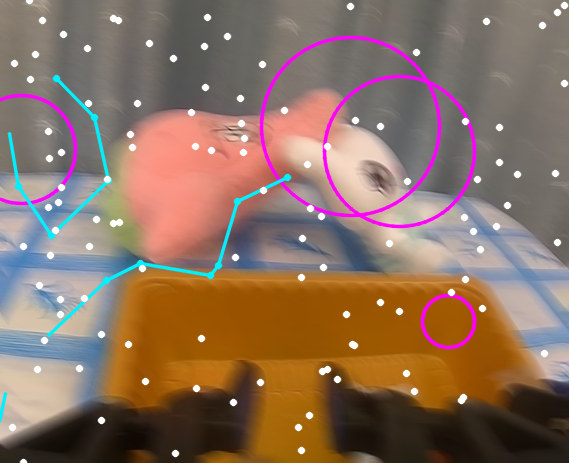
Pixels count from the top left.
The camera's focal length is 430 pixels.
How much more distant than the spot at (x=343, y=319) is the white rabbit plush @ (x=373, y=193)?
The camera's distance to the white rabbit plush @ (x=373, y=193) is greater than its distance to the spot at (x=343, y=319) by 61 millimeters.
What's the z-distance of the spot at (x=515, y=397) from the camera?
The camera is separated from the spot at (x=515, y=397) by 171 millimeters.
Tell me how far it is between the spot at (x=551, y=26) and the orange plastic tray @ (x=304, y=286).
Going straight from the spot at (x=551, y=26) to the orange plastic tray @ (x=304, y=286) covers 667 millimeters.
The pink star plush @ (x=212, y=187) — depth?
Measured from the camera, the pink star plush @ (x=212, y=187) is 354 millimeters away.
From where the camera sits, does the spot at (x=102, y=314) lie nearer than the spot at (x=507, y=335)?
No.
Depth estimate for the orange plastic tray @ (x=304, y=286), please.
The image puts the orange plastic tray @ (x=304, y=286) at a depth of 285 millimeters.
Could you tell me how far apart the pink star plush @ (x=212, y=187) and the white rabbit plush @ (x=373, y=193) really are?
The distance of the pink star plush @ (x=212, y=187) from the white rabbit plush @ (x=373, y=193) is about 136 millimeters.
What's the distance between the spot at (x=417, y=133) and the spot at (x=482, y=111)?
In the real scene, the spot at (x=417, y=133) and the spot at (x=482, y=111) are separated by 161 millimeters, point to point.
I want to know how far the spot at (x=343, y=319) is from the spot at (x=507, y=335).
The real-world distance between the spot at (x=343, y=319) and the spot at (x=507, y=335) is approximately 121 millimeters.
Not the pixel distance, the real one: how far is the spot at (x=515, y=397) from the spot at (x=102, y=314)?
Straight-line distance, the spot at (x=515, y=397) to the spot at (x=102, y=314): 304 millimeters.
